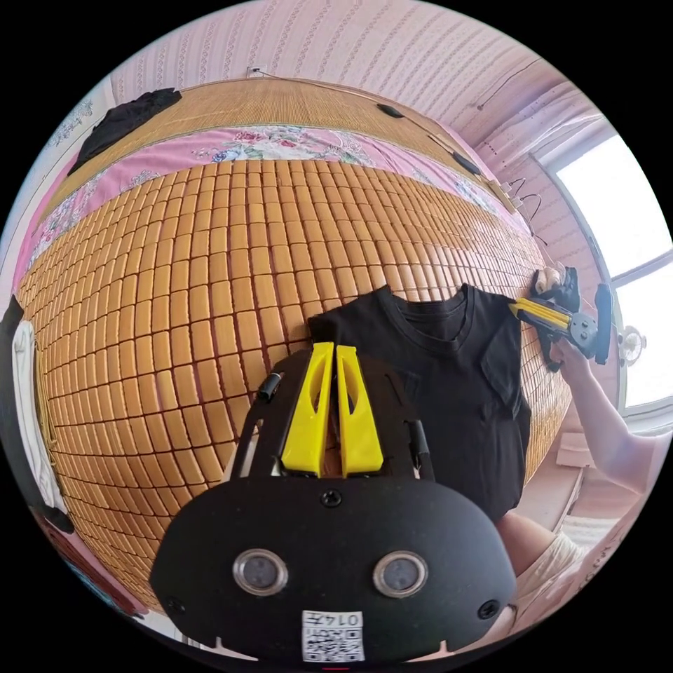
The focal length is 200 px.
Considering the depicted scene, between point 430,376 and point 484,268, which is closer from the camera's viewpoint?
point 430,376

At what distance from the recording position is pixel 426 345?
0.857ft

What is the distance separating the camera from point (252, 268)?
20.5cm

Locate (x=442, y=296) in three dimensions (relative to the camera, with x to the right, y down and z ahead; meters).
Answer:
(0.169, -0.076, 0.292)

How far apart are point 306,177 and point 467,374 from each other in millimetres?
427

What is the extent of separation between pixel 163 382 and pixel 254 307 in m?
0.126

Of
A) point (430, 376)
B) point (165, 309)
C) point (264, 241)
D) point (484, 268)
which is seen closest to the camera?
point (165, 309)

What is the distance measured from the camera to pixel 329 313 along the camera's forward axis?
22.4 centimetres

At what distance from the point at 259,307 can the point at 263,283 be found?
29 millimetres

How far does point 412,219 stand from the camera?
1.007 feet

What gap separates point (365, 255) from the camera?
0.257 meters

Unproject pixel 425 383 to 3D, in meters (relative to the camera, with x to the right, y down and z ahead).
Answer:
(0.124, 0.058, 0.264)

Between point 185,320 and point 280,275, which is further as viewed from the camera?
point 280,275

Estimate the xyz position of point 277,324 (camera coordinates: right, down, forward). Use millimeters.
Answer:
(-66, -20, 203)

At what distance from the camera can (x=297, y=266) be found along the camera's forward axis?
0.734ft

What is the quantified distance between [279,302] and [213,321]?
7.4cm

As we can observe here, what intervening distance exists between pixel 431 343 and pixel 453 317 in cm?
7.2

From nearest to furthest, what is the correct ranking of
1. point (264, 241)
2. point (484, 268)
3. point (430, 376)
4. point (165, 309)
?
point (165, 309)
point (264, 241)
point (430, 376)
point (484, 268)

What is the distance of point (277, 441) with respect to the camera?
0.066 m

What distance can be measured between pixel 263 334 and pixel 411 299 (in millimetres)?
203

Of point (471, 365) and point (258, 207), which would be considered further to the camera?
point (471, 365)

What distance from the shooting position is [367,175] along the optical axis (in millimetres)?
305

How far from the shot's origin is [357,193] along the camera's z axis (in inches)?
11.09
